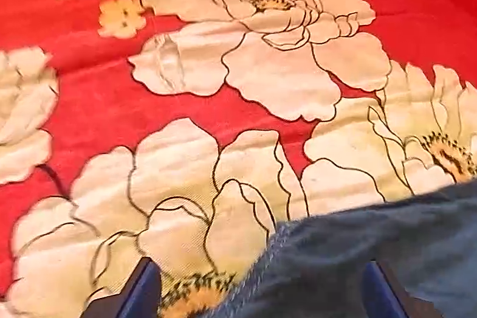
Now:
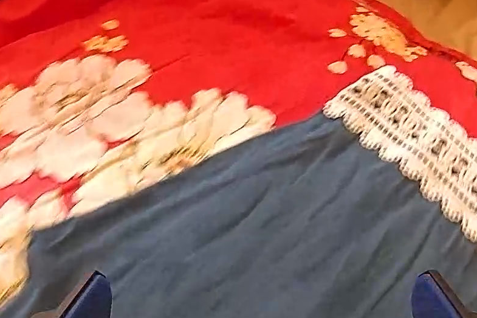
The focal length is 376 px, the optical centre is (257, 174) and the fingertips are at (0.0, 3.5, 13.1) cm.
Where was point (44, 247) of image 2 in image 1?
[291, 238]
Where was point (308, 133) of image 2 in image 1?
out of view
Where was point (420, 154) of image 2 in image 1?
out of view
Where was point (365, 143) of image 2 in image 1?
out of view
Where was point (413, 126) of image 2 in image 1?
out of view
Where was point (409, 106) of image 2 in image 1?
out of view
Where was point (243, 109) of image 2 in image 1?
out of view
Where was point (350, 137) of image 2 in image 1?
out of view
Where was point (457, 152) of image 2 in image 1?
out of view
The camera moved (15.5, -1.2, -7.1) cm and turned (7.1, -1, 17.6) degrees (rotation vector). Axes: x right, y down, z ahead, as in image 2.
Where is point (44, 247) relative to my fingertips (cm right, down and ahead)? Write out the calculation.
Same point in image 1: (291, 238)
Lens distortion: too large to triangulate
Depth by eye: about 19.6 cm
Right of the camera: about -12.8 cm
Down from the camera: about 4.4 cm
From the fingertips = (right, down, depth) - fingertips = (-12.8, 4.4, 19.6) - (0.0, 3.5, 13.1) = (-12.8, 0.9, 6.5) cm
Is that point where the fingertips would close? no
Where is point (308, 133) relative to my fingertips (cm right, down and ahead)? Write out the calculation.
Same point in image 1: out of view, so can't triangulate
Depth by eye: about 25.6 cm
Right of the camera = (x - centre x) * depth / focal length = (308 - 257) * 25.6 / 376 = 3.5 cm
Down from the camera = (y - centre y) * depth / focal length = (133 - 174) * 25.6 / 376 = -2.8 cm
From the fingertips = (right, down, depth) - fingertips = (3.5, -2.8, 25.6) - (0.0, 3.5, 13.1) = (3.5, -6.3, 12.5) cm
Is that point where the fingertips would close? no
